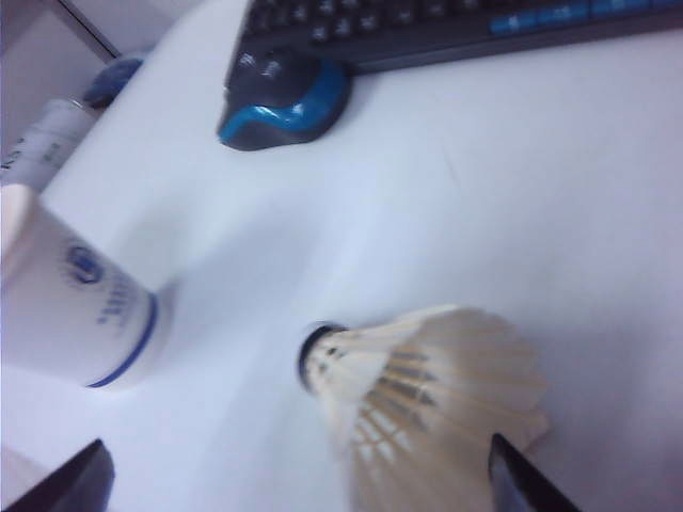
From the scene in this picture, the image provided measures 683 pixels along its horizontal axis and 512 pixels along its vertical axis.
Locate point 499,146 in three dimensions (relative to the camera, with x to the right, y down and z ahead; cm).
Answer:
(6.6, -4.7, 21.0)

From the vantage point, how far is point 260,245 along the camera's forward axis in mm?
254

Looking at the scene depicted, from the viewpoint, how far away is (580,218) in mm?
172

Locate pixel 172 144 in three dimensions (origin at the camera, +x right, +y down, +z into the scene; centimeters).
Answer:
(-13.6, -8.5, 37.8)

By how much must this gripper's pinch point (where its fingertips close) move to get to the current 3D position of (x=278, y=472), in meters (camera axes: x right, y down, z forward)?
(-0.016, 0.041, 0.080)

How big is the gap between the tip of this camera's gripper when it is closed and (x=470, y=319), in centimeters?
5.9

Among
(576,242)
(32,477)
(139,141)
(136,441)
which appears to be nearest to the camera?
(576,242)

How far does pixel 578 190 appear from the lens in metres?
0.178

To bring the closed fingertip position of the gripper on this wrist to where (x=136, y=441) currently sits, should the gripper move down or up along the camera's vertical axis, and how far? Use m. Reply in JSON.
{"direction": "down", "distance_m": 0.047}

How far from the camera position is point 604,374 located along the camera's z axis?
0.461 ft

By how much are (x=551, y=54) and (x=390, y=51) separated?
0.085 metres

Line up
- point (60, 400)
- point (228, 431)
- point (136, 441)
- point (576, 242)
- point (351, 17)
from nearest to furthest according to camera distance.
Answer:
point (576, 242) → point (228, 431) → point (136, 441) → point (60, 400) → point (351, 17)

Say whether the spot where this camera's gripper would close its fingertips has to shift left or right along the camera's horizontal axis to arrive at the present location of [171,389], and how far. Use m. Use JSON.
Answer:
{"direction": "left", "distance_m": 0.073}

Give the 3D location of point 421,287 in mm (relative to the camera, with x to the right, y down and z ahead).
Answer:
(29, 13, 189)

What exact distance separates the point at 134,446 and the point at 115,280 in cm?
7.7

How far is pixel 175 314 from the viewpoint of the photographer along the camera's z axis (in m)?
0.257

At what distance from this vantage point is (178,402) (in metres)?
0.220

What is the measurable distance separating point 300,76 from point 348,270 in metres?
0.127

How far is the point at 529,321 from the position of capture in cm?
16.0

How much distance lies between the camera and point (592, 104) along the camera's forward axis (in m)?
0.197

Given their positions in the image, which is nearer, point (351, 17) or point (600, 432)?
point (600, 432)

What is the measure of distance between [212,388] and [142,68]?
429 millimetres

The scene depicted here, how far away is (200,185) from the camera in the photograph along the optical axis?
0.322 metres

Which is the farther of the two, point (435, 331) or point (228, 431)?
point (228, 431)

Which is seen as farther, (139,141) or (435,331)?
(139,141)

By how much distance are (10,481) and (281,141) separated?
0.233 metres
